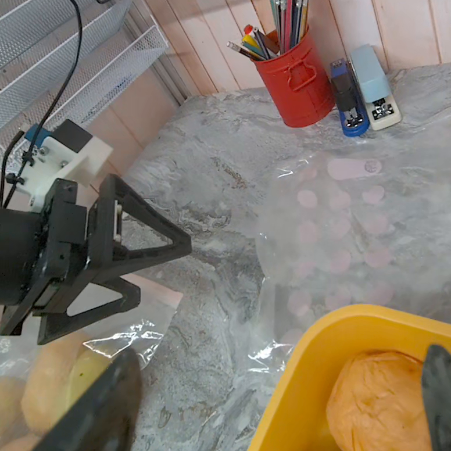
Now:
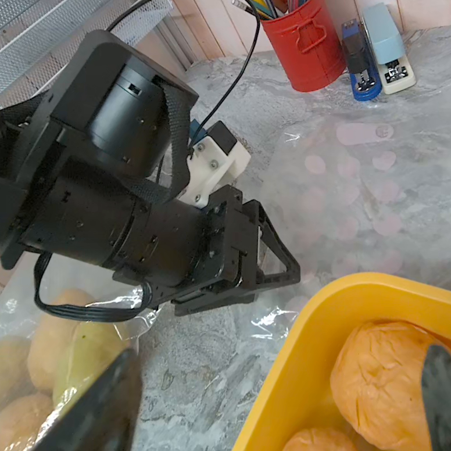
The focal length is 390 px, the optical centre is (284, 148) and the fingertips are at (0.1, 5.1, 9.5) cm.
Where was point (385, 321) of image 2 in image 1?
[378, 351]
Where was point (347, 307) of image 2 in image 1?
[341, 339]
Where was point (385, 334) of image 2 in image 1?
[378, 364]
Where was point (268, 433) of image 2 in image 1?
out of view
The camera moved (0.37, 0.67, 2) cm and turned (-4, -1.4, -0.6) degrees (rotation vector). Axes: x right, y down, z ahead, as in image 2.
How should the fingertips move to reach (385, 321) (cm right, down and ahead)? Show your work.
Match in image 1: (378, 351)
Lens distortion: small
With the camera's turn undone = (378, 351) rotated by (4, 1.4, 0.6) degrees = (383, 320)
Shift in x = 383 - 385 = -2 px, too small to triangulate
Depth by eye ~ 27.0 cm
Right of the camera ~ 7.0 cm
Down from the camera ~ 11.2 cm
From the fingertips = (right, down, depth) - fingertips = (7.0, 11.2, 27.0) - (0.1, 5.1, 9.5) = (6.9, 6.1, 17.5) cm
Would the fingertips close on that exact spot? no
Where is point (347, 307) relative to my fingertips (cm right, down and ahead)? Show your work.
Match in image 1: (341, 339)
Lens distortion: small
With the camera's turn undone = (341, 339) rotated by (4, 1.4, 0.6) degrees = (347, 308)
Shift in y = 308 - 307 = 1 px, too small to triangulate
Depth by eye ~ 26.9 cm
Right of the camera ~ 4.3 cm
Down from the camera ~ 10.3 cm
From the fingertips = (right, down, depth) - fingertips = (4.3, 10.3, 26.9) - (0.1, 5.1, 9.5) = (4.2, 5.2, 17.4) cm
Would the fingertips close on that exact spot? no
